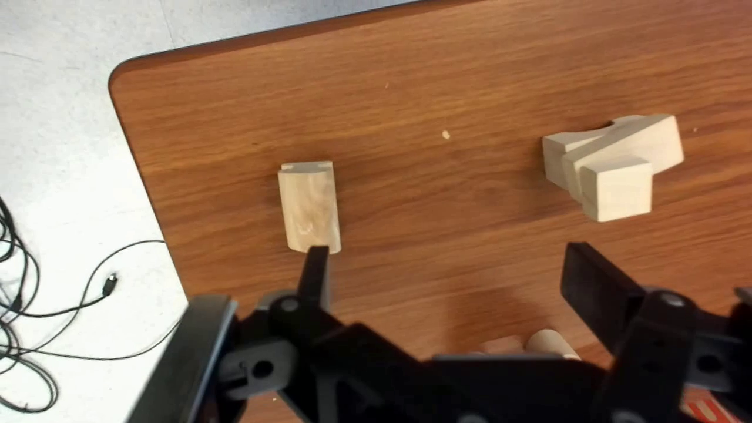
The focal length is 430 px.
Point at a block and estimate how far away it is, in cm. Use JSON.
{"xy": [617, 180], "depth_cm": 22.4}
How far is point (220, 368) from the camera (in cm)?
9.5
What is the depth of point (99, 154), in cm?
97.0
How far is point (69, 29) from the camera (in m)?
0.883
